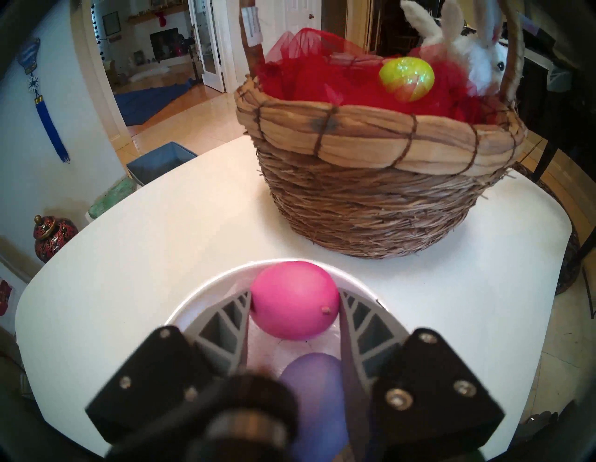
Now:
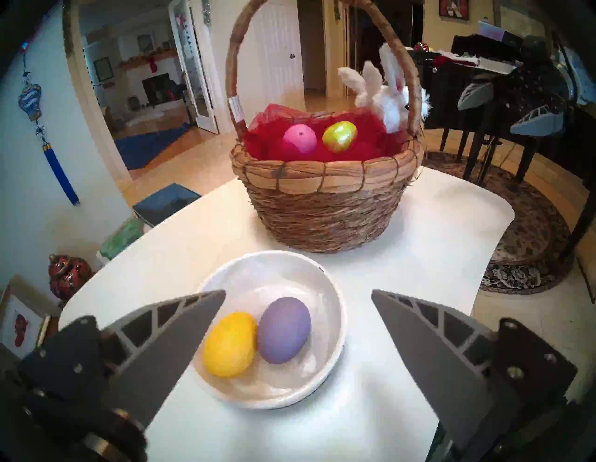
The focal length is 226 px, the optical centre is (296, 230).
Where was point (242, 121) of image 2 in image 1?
[258, 46]
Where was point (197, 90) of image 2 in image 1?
[205, 46]
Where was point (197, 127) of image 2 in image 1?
[203, 85]
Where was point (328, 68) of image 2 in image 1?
[348, 33]
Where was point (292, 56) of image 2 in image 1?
[311, 16]
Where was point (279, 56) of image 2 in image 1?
[297, 15]
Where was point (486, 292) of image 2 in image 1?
hidden
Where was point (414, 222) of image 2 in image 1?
[476, 222]
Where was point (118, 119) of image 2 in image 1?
[122, 74]
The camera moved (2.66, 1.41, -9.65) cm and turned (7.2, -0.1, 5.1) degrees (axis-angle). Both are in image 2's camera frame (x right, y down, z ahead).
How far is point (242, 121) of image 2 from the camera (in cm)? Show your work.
In image 1: (258, 46)
Lens distortion: too large to triangulate
Depth: about 28.4 cm
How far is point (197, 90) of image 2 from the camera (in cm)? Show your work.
In image 1: (205, 46)
Lens distortion: too large to triangulate
Depth: about 318.1 cm
